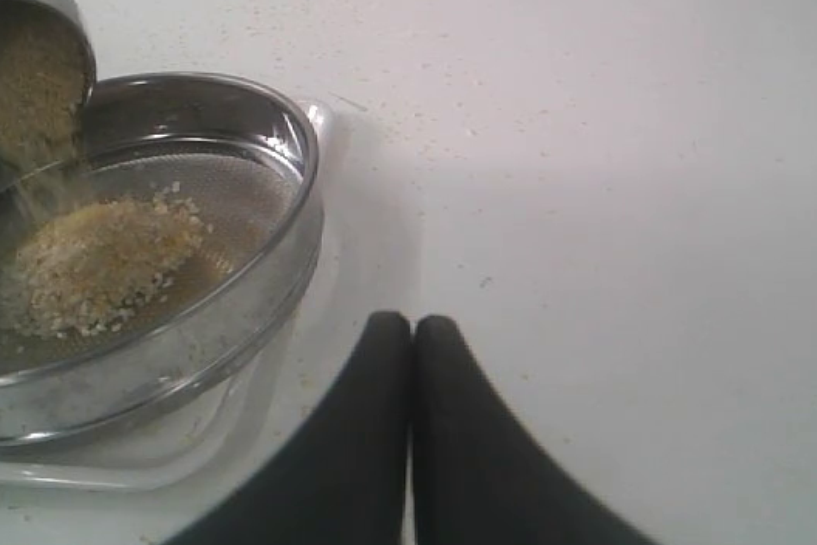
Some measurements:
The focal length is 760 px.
(1) can u tell if the small steel cup at (x=28, y=58) is left or right of gripper
Solution: left
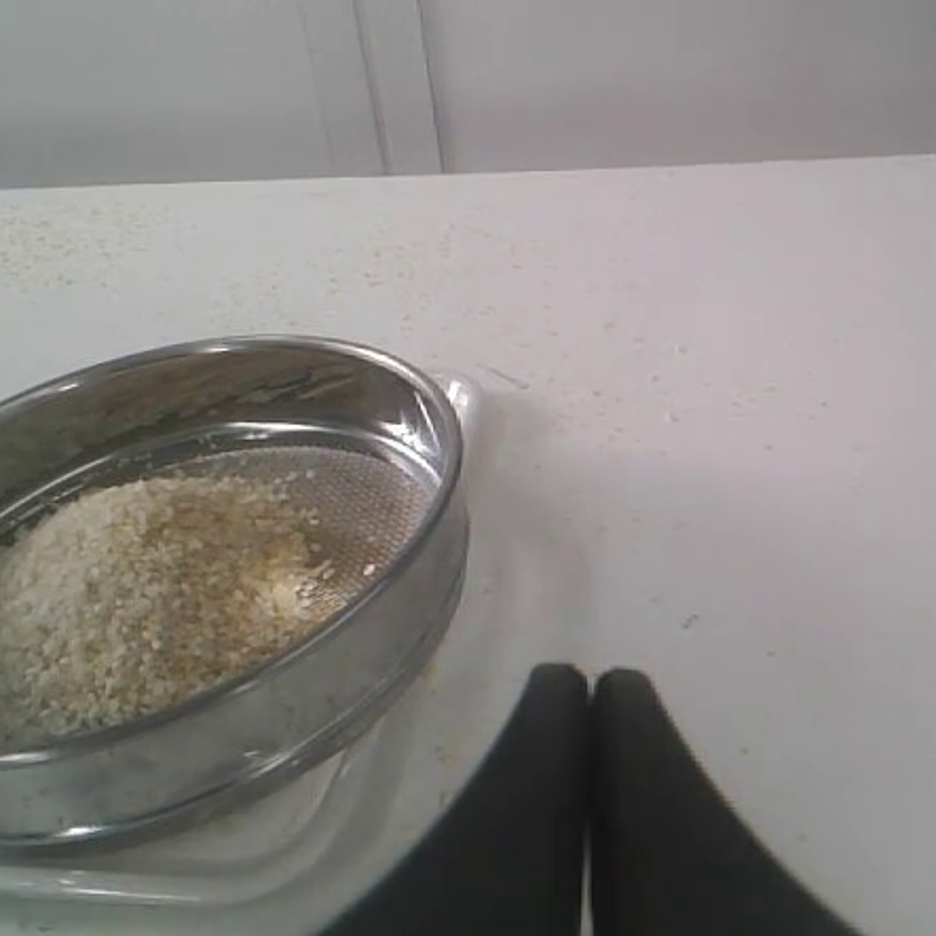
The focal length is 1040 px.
(2) can u tell if the tray at (x=174, y=869) is left or right of gripper
Solution: left
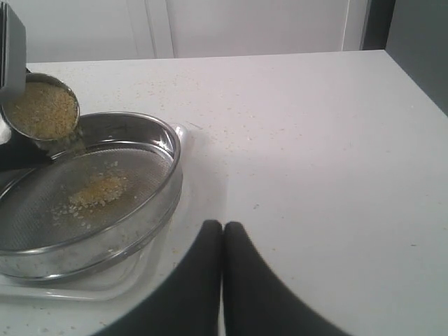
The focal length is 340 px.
(3) can u tell if the small steel cup at (x=42, y=108) is left or right of gripper
Solution: left
